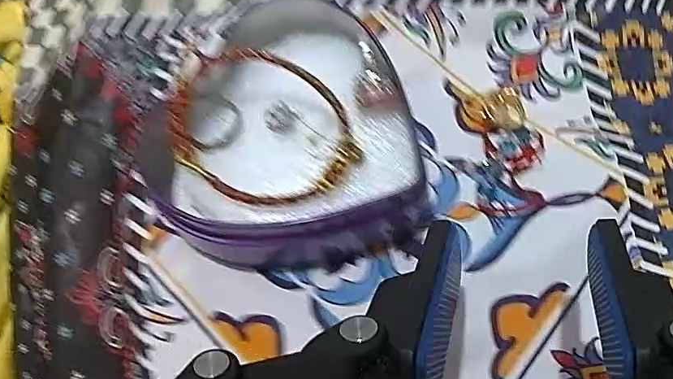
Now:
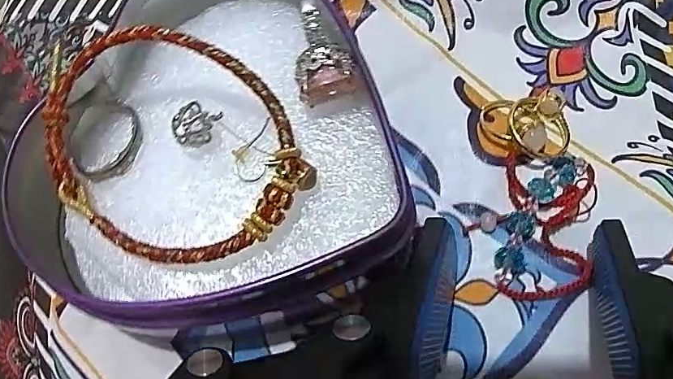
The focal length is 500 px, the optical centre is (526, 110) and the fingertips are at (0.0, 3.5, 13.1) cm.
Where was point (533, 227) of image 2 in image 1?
[502, 172]
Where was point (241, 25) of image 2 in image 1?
[309, 50]
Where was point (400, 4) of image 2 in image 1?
[405, 26]
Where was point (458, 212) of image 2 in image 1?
[448, 163]
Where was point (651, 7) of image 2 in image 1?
[587, 26]
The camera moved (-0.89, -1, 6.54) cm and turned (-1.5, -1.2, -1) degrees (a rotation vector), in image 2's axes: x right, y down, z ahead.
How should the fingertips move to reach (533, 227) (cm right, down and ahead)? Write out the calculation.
In image 1: (502, 172)
Lens distortion: small
Without the rotation = (502, 172) rotated by (1.5, 1.2, 1) degrees = (512, 158)
Parallax in y = 158 - 227 = -69 px
Pixels from centre = 158 - 110 = 48 px
Depth = (focal length × move down - pixels from centre × move ahead) / parallax = (500 × (-1) - 48 × 6.54) / (-69) = (-500 - 313.92) / (-69) = -813.92 / (-69) = 11.8 cm
Right of the camera = (x - centre x) × depth / focal length = (533 - 526) × 11.8 / 500 = 0.2 cm
Down from the camera = (y - centre y) × depth / focal length = (227 - 110) × 11.8 / 500 = 2.8 cm
Offset = (right, down, depth) - fingertips = (0.2, 2.8, 11.8) - (0.0, 3.5, 13.1) = (0.2, -0.7, -1.3) cm
If I closed now, would that point be between the fingertips? yes
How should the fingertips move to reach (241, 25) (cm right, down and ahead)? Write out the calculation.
In image 1: (309, 50)
Lens distortion: too large to triangulate
Estimated depth ≈ 11.2 cm
Right of the camera ≈ -7.3 cm
Down from the camera ≈ -2.2 cm
Offset = (right, down, depth) - fingertips = (-7.3, -2.2, 11.2) - (0.0, 3.5, 13.1) = (-7.3, -5.7, -1.9) cm
If I closed now, would that point be between the fingertips? no
